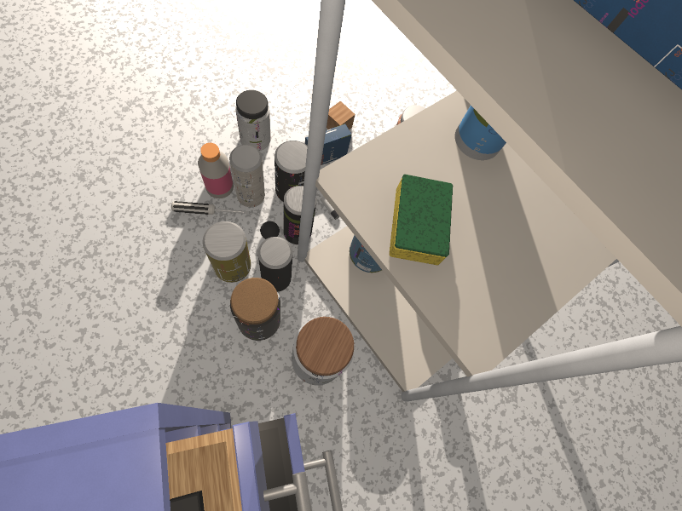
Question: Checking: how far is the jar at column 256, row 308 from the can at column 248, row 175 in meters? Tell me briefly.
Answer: ~0.231 m

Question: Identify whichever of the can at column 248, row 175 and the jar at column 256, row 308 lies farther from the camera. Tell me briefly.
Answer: Probably the can.

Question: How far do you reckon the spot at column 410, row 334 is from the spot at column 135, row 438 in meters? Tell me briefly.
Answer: Straight line: 0.544 m.

